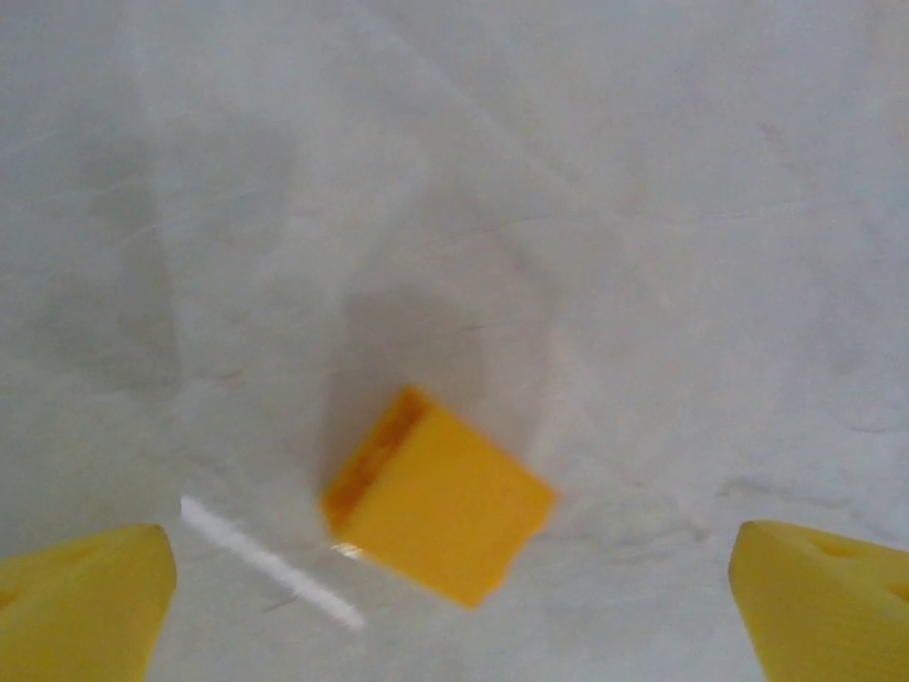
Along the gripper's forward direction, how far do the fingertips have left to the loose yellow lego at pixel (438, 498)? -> 0.6 inches
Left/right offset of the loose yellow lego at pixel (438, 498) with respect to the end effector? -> 0.1 inches left
